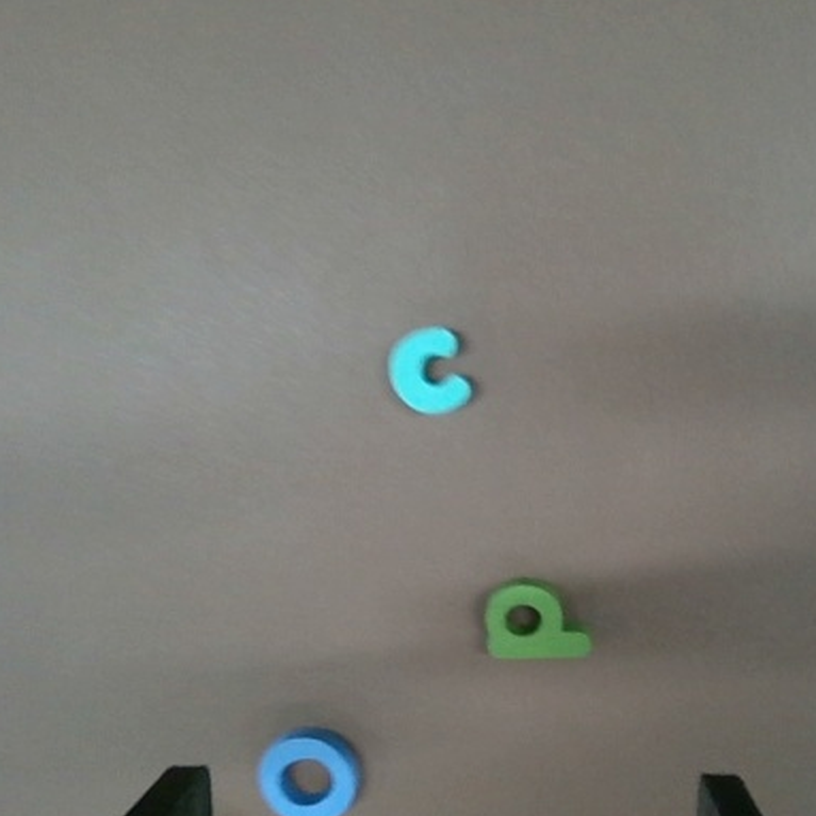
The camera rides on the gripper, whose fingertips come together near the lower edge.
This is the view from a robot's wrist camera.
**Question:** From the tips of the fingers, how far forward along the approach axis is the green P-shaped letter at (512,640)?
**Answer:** 100 millimetres

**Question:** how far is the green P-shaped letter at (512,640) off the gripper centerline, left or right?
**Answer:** right 12 millimetres

